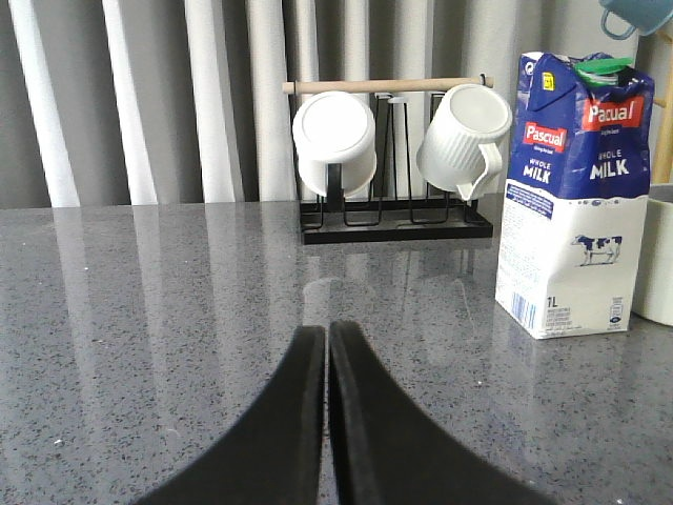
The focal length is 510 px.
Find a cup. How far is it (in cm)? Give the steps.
Location: (459, 158)
Edges: (445, 190), (492, 90)
Apparent size = √((492 - 445)² + (190 - 90)²) = 110 px
Real size ≈ 11.8 cm
Depth = focal length · real size / apparent size = 510 · 11.8 / 110 = 54.7 cm
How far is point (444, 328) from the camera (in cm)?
40.1
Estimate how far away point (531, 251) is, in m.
0.38
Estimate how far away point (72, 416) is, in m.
0.31
